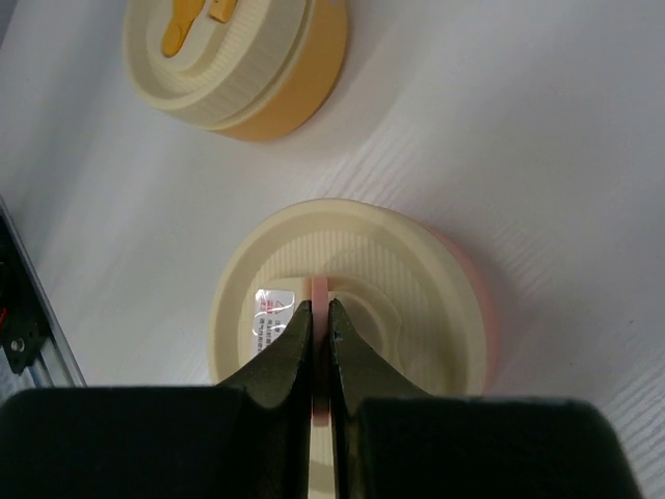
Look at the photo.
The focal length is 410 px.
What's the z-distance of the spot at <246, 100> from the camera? 195mm
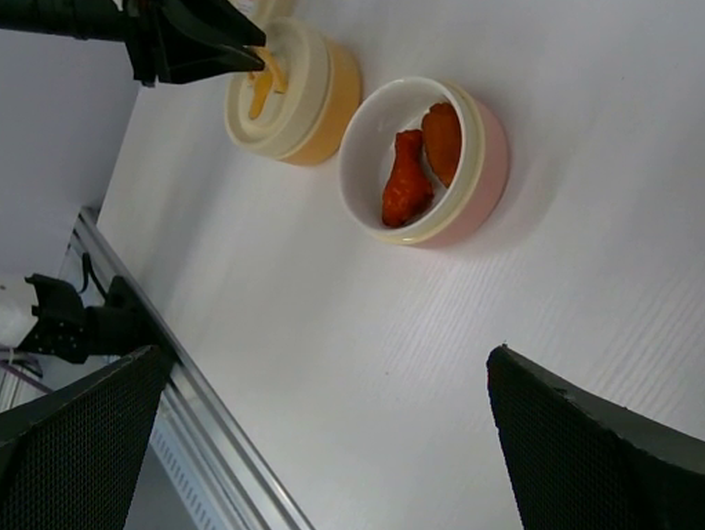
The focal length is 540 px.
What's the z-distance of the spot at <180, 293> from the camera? 648mm
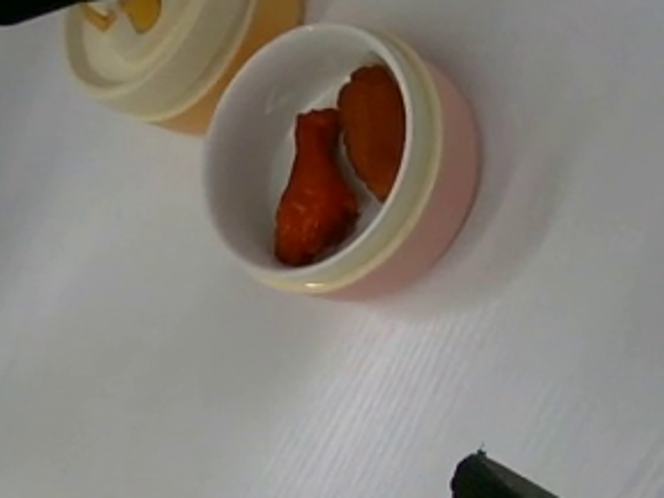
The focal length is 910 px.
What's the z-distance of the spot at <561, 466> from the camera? 354mm
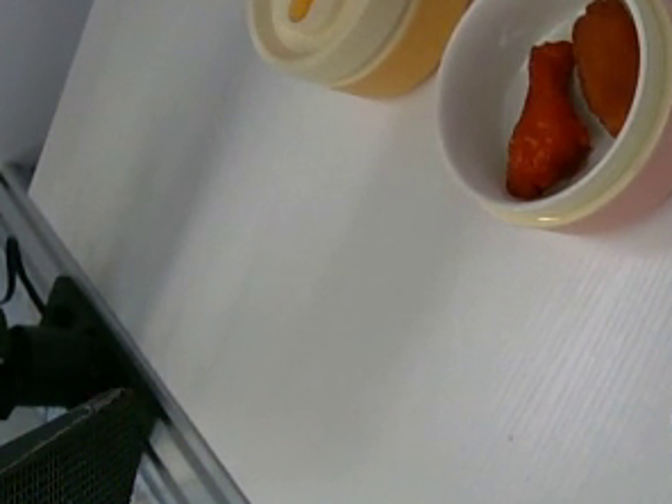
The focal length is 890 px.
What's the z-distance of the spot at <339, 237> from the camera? 533mm
